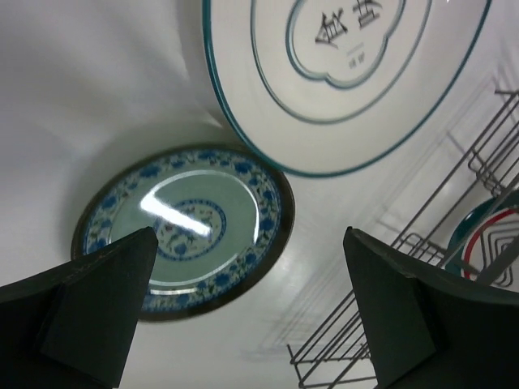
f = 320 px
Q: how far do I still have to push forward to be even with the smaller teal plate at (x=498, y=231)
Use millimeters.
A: To be level with the smaller teal plate at (x=498, y=231), the gripper must still advance 138 millimeters.
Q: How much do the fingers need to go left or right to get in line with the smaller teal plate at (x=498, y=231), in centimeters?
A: Measured sideways from the fingers, the position of the smaller teal plate at (x=498, y=231) is 30.8 centimeters to the right.
